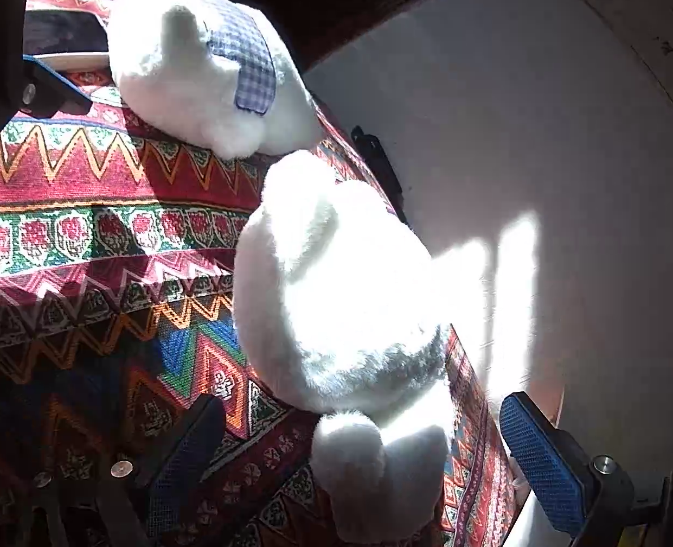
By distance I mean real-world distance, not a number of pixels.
Q1. What's the distance between the spot at pixel (162, 128) and the spot at pixel (365, 123)?
A1. My estimate is 0.754 m.

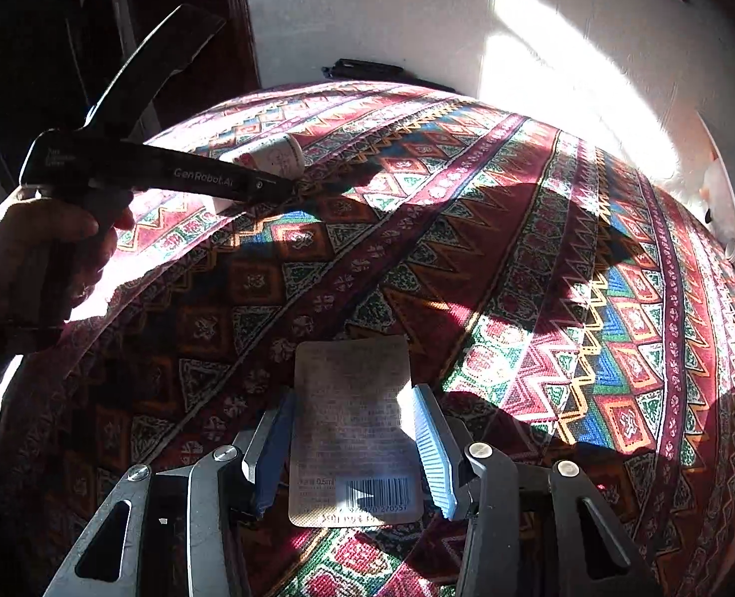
Q2. What's the distance between the spot at pixel (358, 321) and the spot at pixel (335, 65)?
A2. My estimate is 0.706 m.

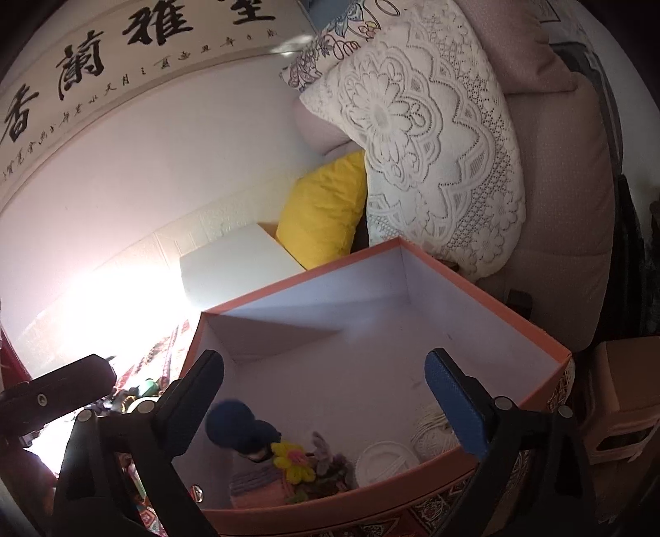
Q3. What's the distance between the spot at pixel (324, 139) and the spot at pixel (519, 363)?
A3. My estimate is 0.797 m.

